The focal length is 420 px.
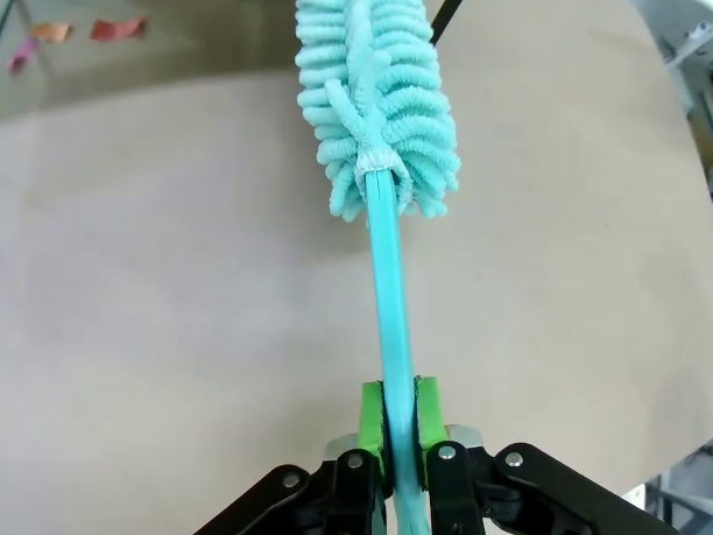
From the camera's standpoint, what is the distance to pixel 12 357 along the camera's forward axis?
9.08 inches

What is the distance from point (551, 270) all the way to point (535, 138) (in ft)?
0.397

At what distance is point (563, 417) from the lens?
12.46 inches

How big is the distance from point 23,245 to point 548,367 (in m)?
0.423

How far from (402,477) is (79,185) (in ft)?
0.937

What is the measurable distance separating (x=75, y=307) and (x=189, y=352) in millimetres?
91

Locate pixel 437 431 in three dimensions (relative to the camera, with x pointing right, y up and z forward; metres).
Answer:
(0.023, -0.046, 0.112)

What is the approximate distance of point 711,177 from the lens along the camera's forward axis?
1.749 metres

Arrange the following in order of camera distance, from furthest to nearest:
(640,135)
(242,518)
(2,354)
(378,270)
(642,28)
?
(642,28), (640,135), (2,354), (378,270), (242,518)

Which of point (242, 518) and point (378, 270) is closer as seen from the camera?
point (242, 518)

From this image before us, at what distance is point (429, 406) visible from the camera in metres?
0.123

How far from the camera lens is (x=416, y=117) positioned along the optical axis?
139 mm

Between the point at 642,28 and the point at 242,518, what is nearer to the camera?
the point at 242,518

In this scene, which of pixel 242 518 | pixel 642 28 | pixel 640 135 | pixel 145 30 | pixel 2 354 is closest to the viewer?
pixel 242 518

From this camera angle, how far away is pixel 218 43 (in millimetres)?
297

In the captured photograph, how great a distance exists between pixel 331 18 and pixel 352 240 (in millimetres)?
170

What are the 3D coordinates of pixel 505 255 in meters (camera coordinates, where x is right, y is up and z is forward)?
(0.118, 0.010, 0.323)

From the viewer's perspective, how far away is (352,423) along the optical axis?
279 millimetres

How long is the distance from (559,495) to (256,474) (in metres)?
0.232

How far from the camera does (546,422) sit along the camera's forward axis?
31.2 centimetres

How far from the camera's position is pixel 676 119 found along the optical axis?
0.413 meters

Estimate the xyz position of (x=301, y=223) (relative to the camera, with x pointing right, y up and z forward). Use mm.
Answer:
(-38, 31, 291)

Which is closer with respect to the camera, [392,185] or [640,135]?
[392,185]
